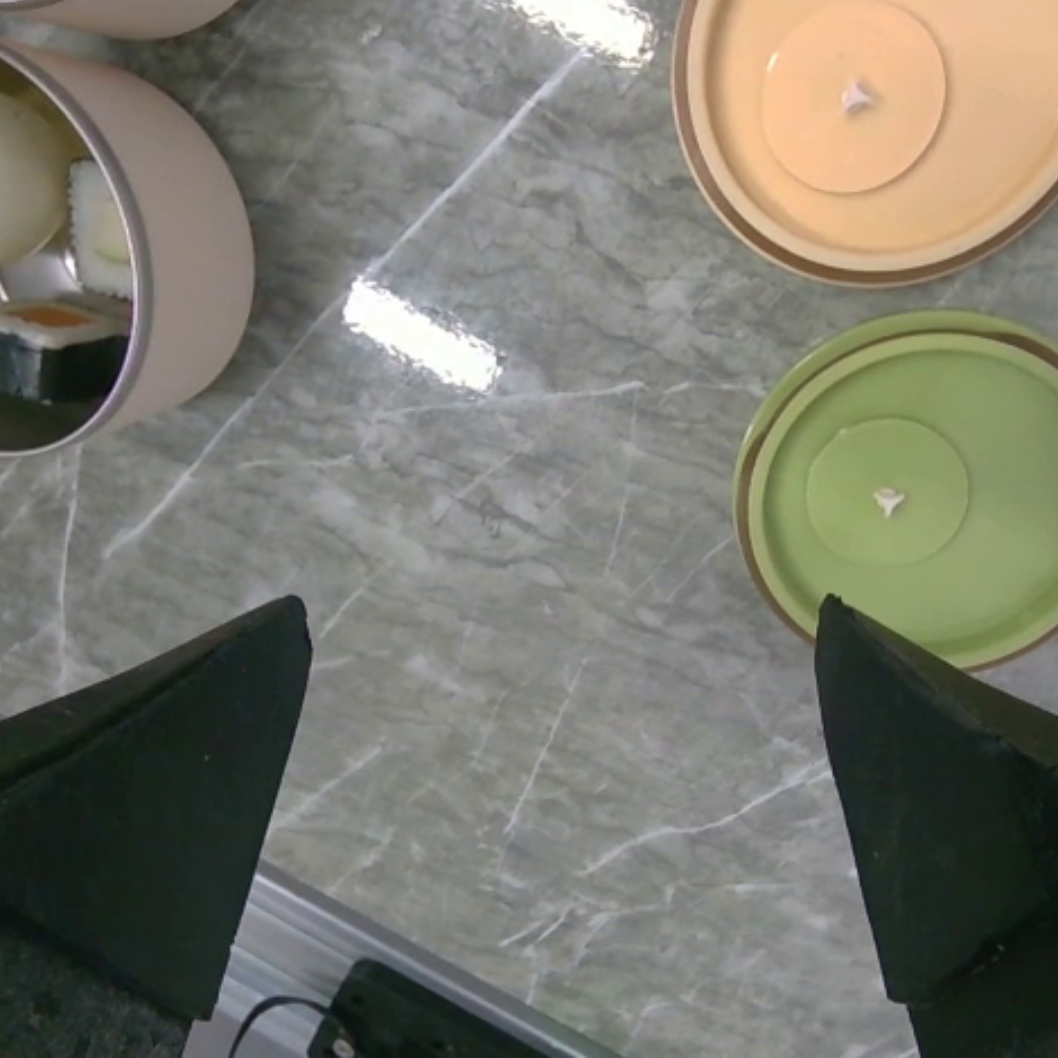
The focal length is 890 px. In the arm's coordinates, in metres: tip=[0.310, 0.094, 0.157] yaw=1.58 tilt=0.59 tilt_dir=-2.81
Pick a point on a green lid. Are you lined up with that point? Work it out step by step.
Green lid: at (935, 477)
Where the gripper would land: (671, 428)
Error right in the picture ≈ 0.080 m
Error up in the picture ≈ -0.008 m
Picture right, in the arm's axes = (cos(yaw), sin(yaw)) = (cos(1.58), sin(1.58)) = (-0.009, 1.000)
Picture up, in the arm's axes = (-sin(yaw), cos(yaw)) = (-1.000, -0.009)
Move = error right × picture right + error up × picture up = 0.080 × (-0.009, 1.000) + (-0.008) × (-1.000, -0.009) = (0.007, 0.080) m
New position = tip + move = (0.310, 0.094) + (0.007, 0.080) = (0.317, 0.174) m
Length of the move = √(0.007² + 0.080²) = 0.080 m
Lined up (within 0.02 m)? 0.080 ≥ 0.02, so no
